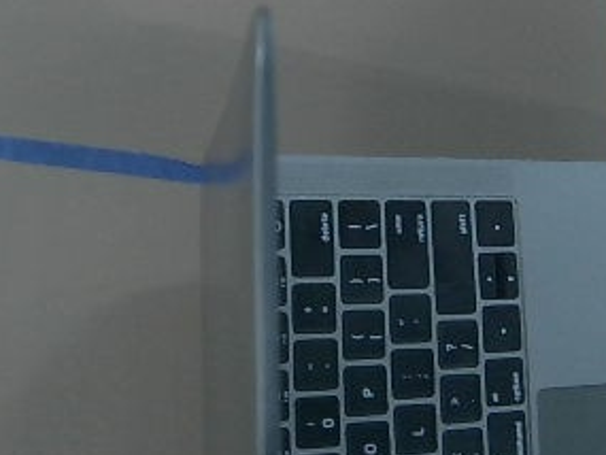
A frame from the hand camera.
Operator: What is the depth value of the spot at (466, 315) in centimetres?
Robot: around 38.2 centimeters
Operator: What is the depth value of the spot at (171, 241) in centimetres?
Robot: around 39.9 centimeters
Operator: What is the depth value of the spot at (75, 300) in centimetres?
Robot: around 38.9 centimeters
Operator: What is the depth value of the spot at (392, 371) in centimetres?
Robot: around 37.1 centimeters
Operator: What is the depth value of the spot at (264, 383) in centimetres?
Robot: around 19.0 centimeters
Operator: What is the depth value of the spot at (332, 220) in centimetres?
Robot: around 37.1 centimeters
